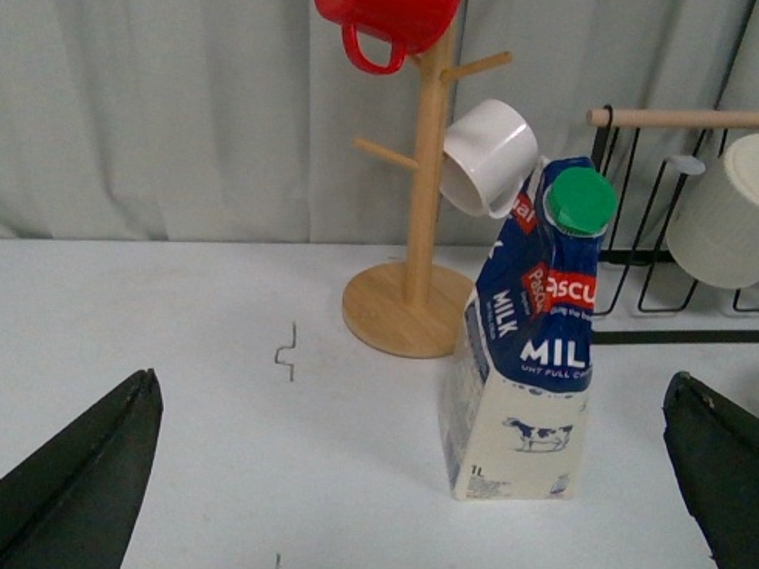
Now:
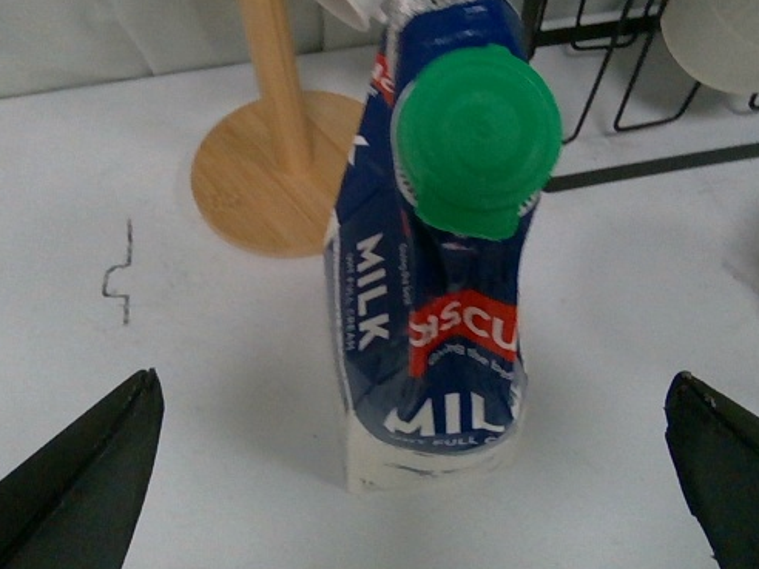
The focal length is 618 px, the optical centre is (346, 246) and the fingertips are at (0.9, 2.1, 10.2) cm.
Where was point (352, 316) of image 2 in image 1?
[493, 326]
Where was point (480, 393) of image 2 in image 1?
[573, 339]
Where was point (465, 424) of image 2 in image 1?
[563, 361]
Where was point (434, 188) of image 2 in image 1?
[566, 212]
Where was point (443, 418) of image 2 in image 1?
[553, 353]
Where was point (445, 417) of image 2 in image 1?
[554, 353]
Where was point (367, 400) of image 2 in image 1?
[507, 352]
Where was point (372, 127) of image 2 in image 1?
[507, 236]
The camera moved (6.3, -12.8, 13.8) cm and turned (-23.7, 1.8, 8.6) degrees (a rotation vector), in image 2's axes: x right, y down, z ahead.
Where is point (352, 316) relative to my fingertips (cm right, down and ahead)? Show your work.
Same point in image 1: (493, 326)
Lens distortion: small
Corrected for the turn = (493, 326) rotated by (23.7, -1.8, -8.6) degrees = (469, 44)
Shift in y = 44 - 316 = -272 px
Pixels from centre = 44 - 246 = -202 px
Depth = (focal length * move down - pixels from centre * move ahead) / shift = (618 * (-12.8) - (-202) * 13.8) / (-272) = (-7910.4 - (-2787.6)) / (-272) = -5122.8 / (-272) = 18.8 cm
Right of the camera = (x - centre x) * depth / focal length = (352 - 346) * 18.8 / 618 = 0.2 cm
Down from the camera = (y - centre y) * depth / focal length = (316 - 246) * 18.8 / 618 = 2.1 cm
Offset = (right, down, depth) - fingertips = (0.2, 2.1, 18.8) - (0.9, 2.1, 10.2) = (-0.7, 0.0, 8.6) cm
Would the fingertips close on that exact spot? no
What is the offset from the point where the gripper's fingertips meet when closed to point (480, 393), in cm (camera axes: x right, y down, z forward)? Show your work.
Same point in image 1: (573, 339)
Lens distortion: small
Corrected for the turn = (573, 339) rotated by (23.7, -1.8, -8.6) degrees = (551, 45)
Shift in y = 45 - 393 = -348 px
Pixels from centre = 45 - 246 = -201 px
Depth = (focal length * move down - pixels from centre * move ahead) / shift = (618 * (-12.8) - (-201) * 13.8) / (-348) = (-7910.4 - (-2773.8)) / (-348) = -5136.6 / (-348) = 14.8 cm
Right of the camera = (x - centre x) * depth / focal length = (480 - 346) * 14.8 / 618 = 3.2 cm
Down from the camera = (y - centre y) * depth / focal length = (393 - 246) * 14.8 / 618 = 3.5 cm
Offset = (right, down, depth) - fingertips = (3.2, 3.5, 14.8) - (0.9, 2.1, 10.2) = (2.3, 1.4, 4.6) cm
Would the fingertips close on that exact spot? no
